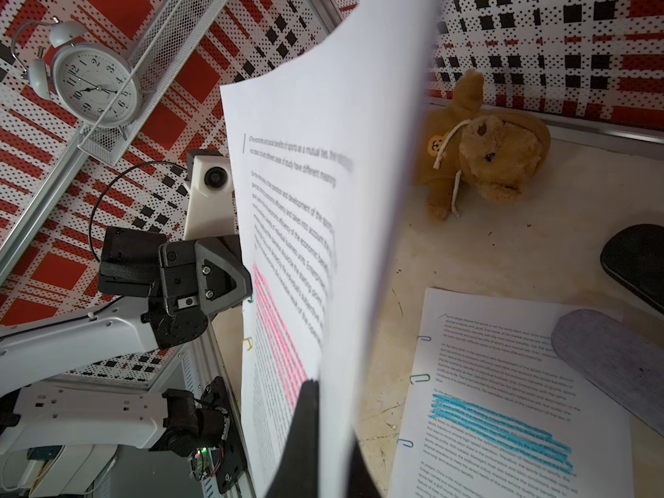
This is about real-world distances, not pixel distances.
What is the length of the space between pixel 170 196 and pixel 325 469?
0.68 metres

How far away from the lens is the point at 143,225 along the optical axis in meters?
0.61

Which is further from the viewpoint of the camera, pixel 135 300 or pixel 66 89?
pixel 66 89

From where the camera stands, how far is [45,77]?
1.202ft

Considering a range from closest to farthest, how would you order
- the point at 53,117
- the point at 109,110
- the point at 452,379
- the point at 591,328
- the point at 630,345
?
the point at 630,345 → the point at 591,328 → the point at 452,379 → the point at 109,110 → the point at 53,117

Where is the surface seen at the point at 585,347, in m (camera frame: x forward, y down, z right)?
(0.301, 0.095, 0.259)

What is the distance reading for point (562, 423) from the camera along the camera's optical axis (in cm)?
31.4

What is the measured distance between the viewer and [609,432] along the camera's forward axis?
0.29 m

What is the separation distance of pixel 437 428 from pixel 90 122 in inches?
25.74

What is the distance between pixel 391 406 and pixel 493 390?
0.14 metres

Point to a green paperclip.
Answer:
[250, 301]

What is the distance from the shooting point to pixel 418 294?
0.46 meters

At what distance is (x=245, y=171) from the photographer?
0.17 meters

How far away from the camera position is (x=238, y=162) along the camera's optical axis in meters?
0.18

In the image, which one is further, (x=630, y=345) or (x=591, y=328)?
(x=591, y=328)

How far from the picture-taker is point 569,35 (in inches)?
14.78

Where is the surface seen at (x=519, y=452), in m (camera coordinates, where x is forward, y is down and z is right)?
(0.322, 0.210, 0.206)

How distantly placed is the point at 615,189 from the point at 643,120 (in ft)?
0.40
